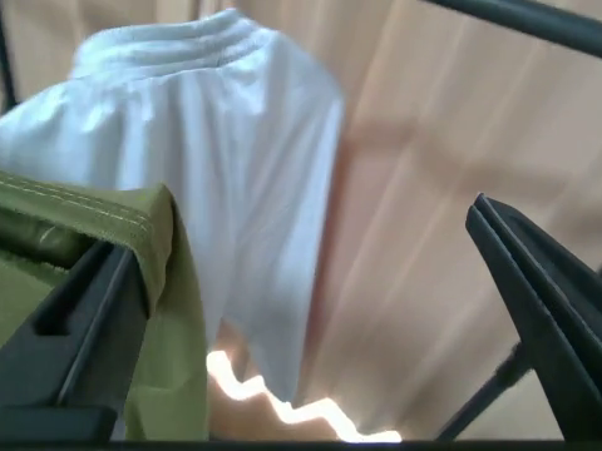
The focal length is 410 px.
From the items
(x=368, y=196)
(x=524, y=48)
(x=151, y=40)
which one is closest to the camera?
(x=151, y=40)

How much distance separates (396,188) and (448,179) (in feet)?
0.26

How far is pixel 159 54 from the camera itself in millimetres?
355

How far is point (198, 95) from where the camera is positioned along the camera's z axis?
1.297 ft

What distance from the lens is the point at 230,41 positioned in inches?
15.56

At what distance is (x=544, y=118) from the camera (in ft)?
1.81

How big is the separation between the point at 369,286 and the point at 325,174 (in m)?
0.30

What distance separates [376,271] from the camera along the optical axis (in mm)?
796

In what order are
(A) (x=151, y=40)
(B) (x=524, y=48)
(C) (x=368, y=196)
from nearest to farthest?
1. (A) (x=151, y=40)
2. (B) (x=524, y=48)
3. (C) (x=368, y=196)

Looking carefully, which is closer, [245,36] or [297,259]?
[245,36]

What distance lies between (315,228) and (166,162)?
316 millimetres

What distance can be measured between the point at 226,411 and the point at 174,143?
0.92 meters

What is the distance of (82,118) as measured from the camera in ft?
1.09

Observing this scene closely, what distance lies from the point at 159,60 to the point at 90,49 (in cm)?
5.6

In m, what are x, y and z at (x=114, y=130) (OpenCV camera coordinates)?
(-0.161, -0.082, 0.350)

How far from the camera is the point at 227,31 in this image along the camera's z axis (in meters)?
0.39

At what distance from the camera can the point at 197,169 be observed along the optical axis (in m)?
0.44

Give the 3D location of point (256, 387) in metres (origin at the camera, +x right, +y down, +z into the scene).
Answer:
(-0.126, 0.466, 1.173)

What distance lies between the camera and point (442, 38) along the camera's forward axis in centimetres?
50.7

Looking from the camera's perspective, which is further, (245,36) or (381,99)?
(381,99)

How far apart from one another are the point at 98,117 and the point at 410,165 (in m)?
0.45

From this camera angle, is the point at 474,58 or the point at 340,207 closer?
the point at 474,58

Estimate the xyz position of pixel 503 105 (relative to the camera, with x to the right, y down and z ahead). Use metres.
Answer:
(0.271, -0.160, 0.548)
